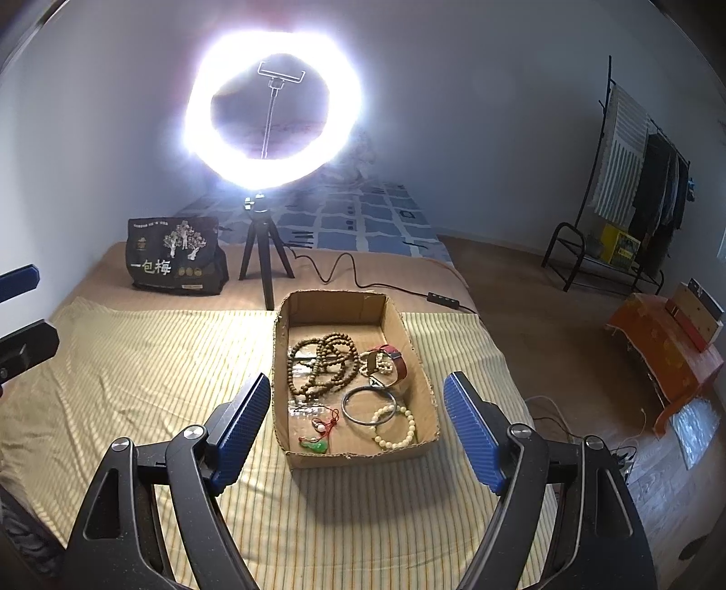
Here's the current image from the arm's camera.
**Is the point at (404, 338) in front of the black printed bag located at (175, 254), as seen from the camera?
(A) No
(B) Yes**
B

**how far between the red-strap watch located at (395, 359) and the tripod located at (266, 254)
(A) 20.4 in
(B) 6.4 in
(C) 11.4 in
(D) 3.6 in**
C

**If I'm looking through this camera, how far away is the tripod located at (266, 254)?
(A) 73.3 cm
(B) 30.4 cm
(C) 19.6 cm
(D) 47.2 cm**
D

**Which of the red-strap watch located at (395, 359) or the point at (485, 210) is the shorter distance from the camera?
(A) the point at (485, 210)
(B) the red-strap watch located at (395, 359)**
B

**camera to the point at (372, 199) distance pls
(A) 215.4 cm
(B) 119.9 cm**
B

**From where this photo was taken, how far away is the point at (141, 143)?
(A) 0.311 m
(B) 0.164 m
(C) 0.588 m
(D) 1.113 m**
C

